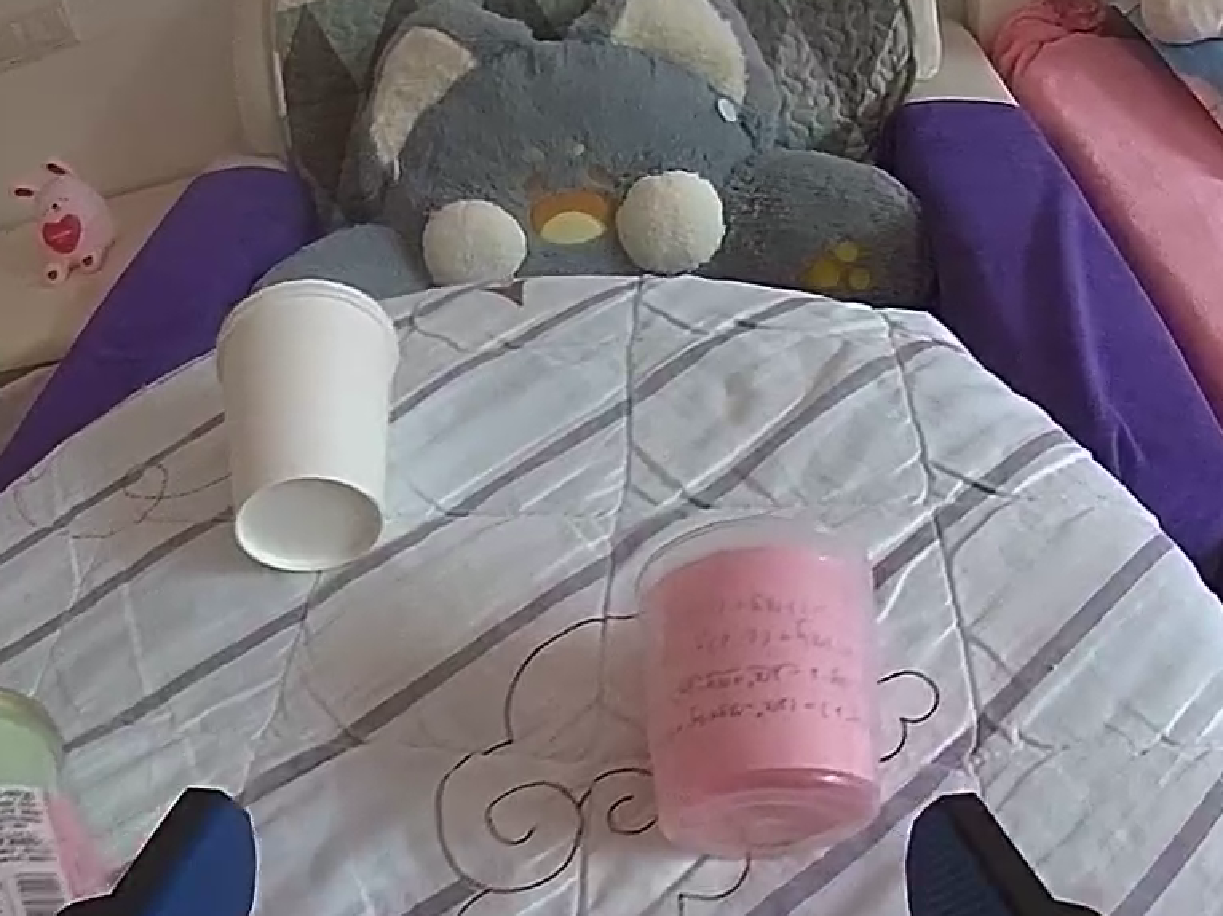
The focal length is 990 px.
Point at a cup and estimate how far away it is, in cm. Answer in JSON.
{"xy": [304, 447], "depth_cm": 32.3}
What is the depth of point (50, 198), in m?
1.091
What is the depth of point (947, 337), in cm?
39.9
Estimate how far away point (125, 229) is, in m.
1.203
